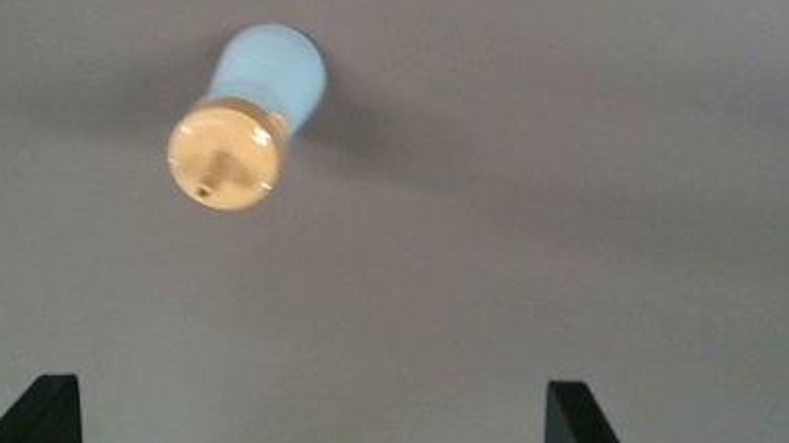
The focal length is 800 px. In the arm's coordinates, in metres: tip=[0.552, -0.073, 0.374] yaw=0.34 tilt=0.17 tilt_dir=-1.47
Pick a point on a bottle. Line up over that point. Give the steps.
Bottle: at (246, 113)
Spot straight below the gripper: (372, 38)
Error right in the image ≈ -0.054 m
Error up in the image ≈ -0.004 m
Image right, in the arm's axes = (cos(yaw), sin(yaw)) = (cos(0.34), sin(0.34)) = (0.943, 0.333)
Image up, in the arm's axes = (-sin(yaw), cos(yaw)) = (-0.333, 0.943)
Move = error right · image right + error up · image up = -0.054 · (0.943, 0.333) + (-0.004) · (-0.333, 0.943) = (-0.050, -0.022) m
New position = tip + move = (0.552, -0.073) + (-0.050, -0.022) = (0.502, -0.095) m
Length of the move = √((-0.050)² + (-0.022)²) = 0.055 m
Lined up already (within 0.02 m)? 0.055 ≥ 0.02, so no
